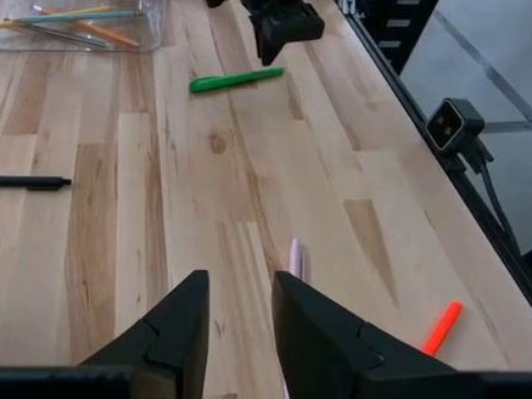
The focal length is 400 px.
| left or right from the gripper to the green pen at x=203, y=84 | left |
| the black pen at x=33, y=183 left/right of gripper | left |
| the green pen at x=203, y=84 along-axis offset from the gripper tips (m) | 0.423 |
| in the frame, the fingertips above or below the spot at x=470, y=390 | above |
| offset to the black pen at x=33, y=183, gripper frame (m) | left 0.185, down 0.040, forward 0.278 |
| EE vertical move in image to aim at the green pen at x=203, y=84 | up |
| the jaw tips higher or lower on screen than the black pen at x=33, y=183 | lower |
